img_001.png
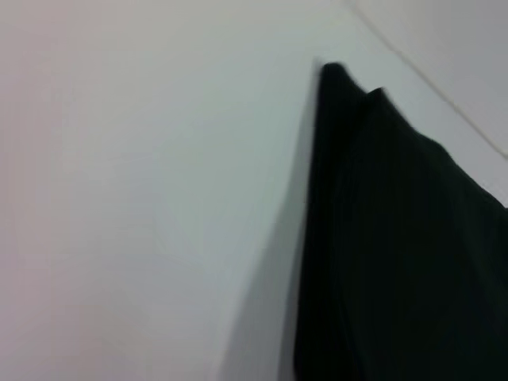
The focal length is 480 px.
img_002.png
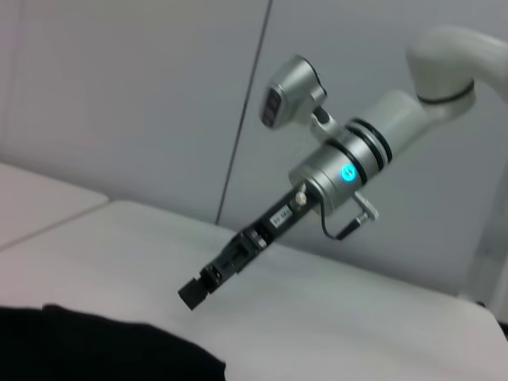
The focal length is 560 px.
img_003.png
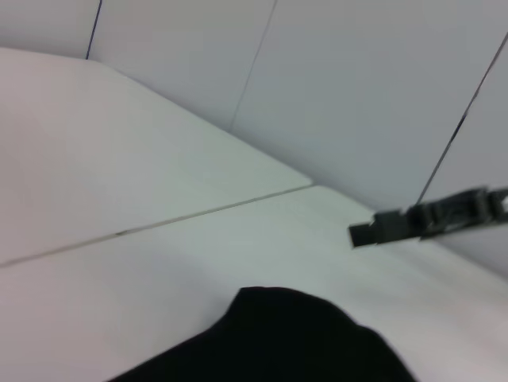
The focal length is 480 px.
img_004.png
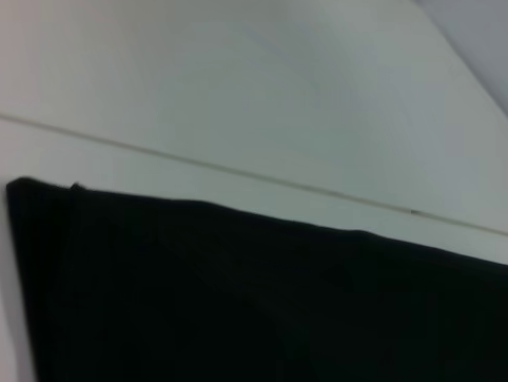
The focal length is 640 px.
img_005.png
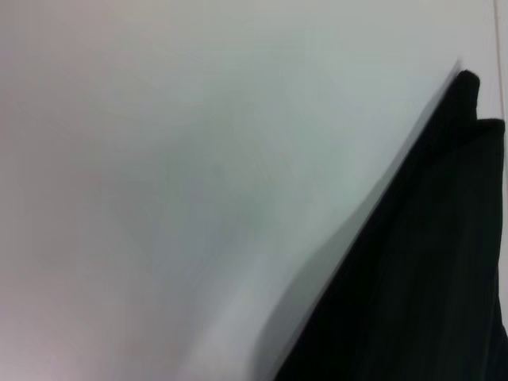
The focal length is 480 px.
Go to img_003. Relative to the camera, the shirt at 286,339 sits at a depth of fifteen inches.
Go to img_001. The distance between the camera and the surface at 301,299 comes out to nine inches.
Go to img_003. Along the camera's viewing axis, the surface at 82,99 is thirty-one inches out.
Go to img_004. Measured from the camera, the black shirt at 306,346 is fourteen inches away.
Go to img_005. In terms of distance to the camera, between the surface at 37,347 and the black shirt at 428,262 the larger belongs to the black shirt at 428,262.
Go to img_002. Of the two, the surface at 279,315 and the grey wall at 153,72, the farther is the grey wall at 153,72.
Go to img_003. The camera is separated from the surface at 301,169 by thirty-six inches.
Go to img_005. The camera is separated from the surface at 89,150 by four inches.
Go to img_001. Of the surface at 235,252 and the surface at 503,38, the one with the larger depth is the surface at 503,38.
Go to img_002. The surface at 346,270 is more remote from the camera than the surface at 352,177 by twelve inches.
